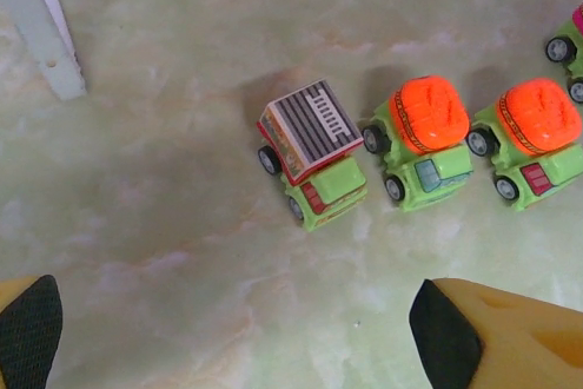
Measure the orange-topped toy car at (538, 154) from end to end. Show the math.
Real size ≈ 4.3 cm
Edges: (501, 95), (560, 187)
Apparent size = √((560 - 501)² + (187 - 95)²) = 109 px
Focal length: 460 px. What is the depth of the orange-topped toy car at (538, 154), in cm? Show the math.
Distance from the camera = focal length · real size / apparent size = 460 · 4.3 / 109 = 18.1 cm
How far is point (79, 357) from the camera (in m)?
0.168
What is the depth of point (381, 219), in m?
0.198
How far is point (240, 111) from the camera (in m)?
0.208
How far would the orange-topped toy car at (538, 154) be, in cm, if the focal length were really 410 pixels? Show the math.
Distance from the camera = focal length · real size / apparent size = 410 · 4.3 / 109 = 16.2 cm
